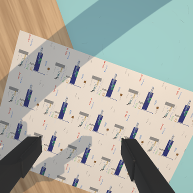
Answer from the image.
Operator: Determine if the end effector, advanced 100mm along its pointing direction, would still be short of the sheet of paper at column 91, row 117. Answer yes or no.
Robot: no
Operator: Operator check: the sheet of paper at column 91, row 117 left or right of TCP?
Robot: Right, that's it.
